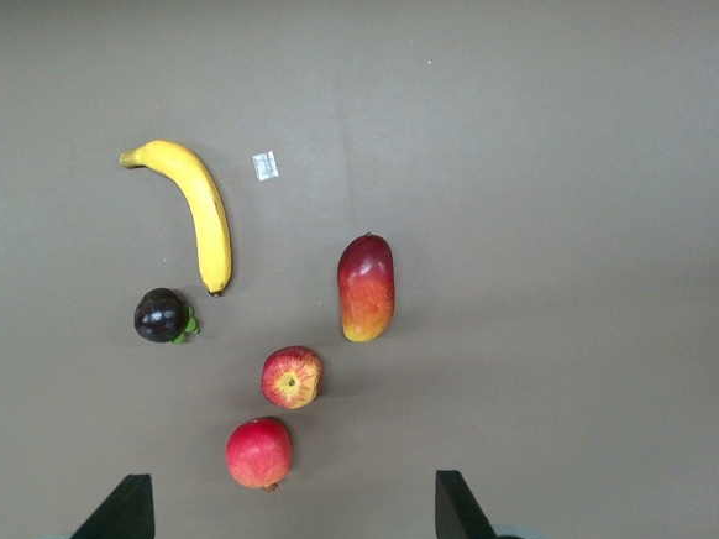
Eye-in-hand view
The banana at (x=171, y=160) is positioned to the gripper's left.
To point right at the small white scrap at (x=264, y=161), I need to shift 6 cm to the left and 19 cm up.
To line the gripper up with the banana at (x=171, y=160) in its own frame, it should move 16 cm to the left and 19 cm up.
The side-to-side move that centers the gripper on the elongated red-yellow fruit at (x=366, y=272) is 5 cm to the right.
